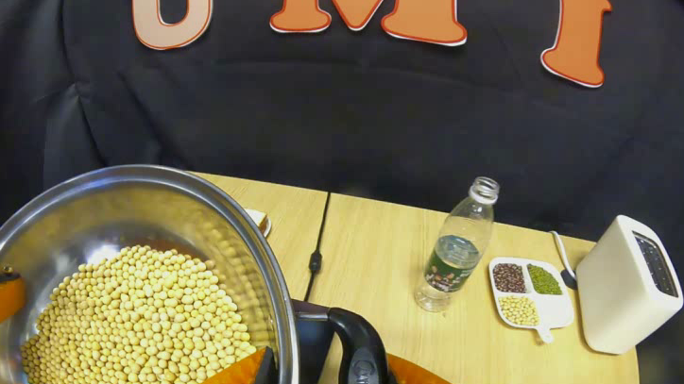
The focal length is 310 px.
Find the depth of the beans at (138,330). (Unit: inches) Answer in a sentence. Along the camera's viewing axis, the beans at (138,330) is 5.5 inches out.
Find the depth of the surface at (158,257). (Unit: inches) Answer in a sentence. Along the camera's viewing axis, the surface at (158,257) is 7.4 inches out.
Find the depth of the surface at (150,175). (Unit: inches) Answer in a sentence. Along the camera's viewing axis, the surface at (150,175) is 6.9 inches out.
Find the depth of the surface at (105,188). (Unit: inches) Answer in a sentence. Along the camera's viewing axis, the surface at (105,188) is 6.8 inches out.
